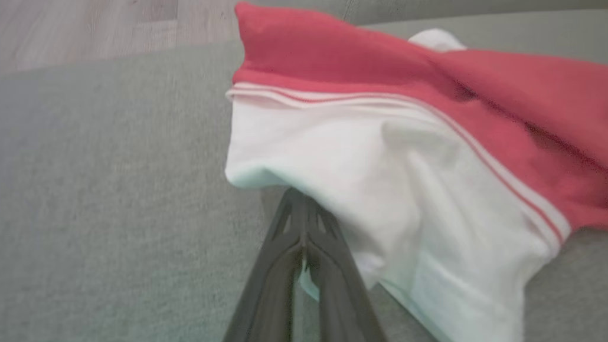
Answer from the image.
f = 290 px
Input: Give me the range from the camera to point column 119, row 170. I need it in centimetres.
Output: 15.6 centimetres from the camera.
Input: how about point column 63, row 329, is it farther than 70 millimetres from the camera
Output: yes
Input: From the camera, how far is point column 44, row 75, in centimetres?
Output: About 20.6 centimetres.
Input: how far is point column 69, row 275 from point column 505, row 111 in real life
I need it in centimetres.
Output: About 22.0 centimetres, straight-line.
